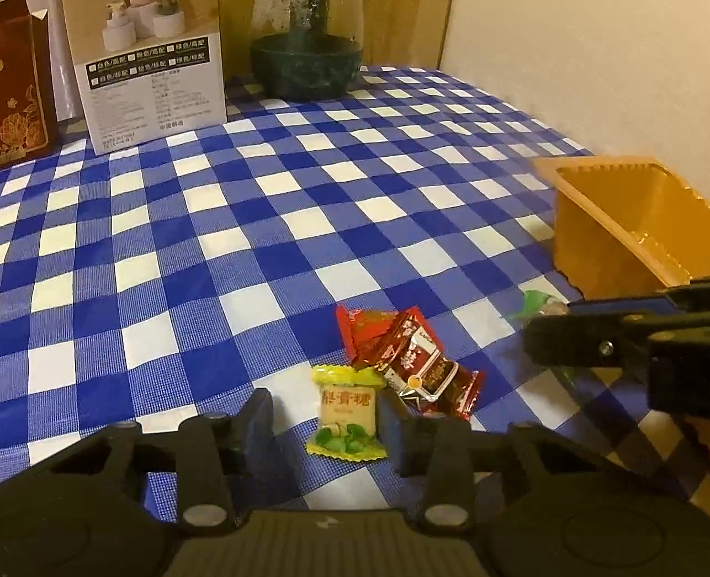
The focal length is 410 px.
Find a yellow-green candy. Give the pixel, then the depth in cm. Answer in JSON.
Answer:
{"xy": [345, 418], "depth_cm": 15.1}

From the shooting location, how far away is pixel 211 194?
0.894 ft

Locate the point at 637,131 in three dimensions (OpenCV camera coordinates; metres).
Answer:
(0.336, -0.184, 0.376)

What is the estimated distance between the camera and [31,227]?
227 millimetres

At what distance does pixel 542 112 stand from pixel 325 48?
0.306 meters

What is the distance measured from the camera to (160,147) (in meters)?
0.318

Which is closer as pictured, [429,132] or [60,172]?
[60,172]

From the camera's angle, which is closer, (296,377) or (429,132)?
(296,377)

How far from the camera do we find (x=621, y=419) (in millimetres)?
174

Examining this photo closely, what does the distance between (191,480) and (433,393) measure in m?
0.116

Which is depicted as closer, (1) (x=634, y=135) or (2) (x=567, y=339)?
(2) (x=567, y=339)

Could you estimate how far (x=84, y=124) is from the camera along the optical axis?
35.2 centimetres

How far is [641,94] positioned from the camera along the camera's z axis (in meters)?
0.353

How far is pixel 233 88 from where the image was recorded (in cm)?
43.7

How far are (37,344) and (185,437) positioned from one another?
0.146m

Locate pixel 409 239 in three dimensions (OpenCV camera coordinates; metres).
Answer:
(0.035, -0.031, 0.259)

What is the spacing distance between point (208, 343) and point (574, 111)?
506 mm

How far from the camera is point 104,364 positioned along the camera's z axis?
0.166 meters
